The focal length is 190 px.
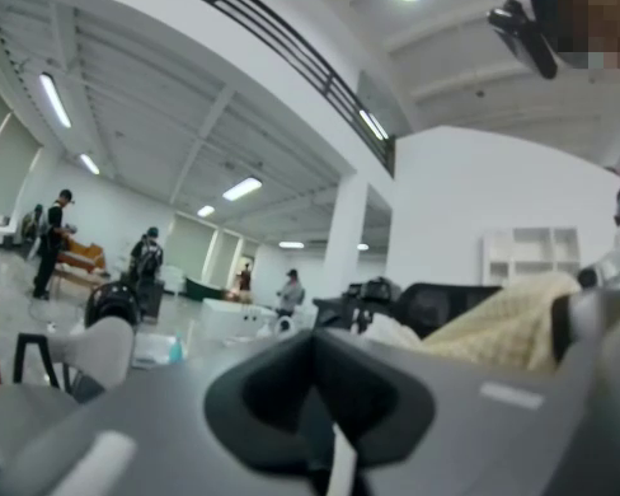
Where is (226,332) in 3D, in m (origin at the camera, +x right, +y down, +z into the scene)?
(-1.546, 1.597, 3.281)

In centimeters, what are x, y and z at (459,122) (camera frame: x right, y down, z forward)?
(437.6, -358.3, 404.4)

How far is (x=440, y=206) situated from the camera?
2.100 m

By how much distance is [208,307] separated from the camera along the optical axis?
10.780 feet

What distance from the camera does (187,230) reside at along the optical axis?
5008mm

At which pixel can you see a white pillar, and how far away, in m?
[347,234], 1.799 m

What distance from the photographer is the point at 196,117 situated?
1736mm

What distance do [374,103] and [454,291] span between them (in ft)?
18.317

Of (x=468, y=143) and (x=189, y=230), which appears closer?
(x=468, y=143)

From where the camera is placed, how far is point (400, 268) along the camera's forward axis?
2276 millimetres

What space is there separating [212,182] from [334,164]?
2.700 m

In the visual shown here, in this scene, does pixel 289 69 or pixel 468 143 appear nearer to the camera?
pixel 289 69

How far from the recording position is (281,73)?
1208mm

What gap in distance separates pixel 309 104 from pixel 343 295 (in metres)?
1.607

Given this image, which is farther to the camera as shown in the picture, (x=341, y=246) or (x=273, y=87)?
(x=341, y=246)

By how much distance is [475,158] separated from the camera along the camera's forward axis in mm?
1864

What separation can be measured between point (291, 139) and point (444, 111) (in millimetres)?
5092

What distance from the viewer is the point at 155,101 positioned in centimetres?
145.3
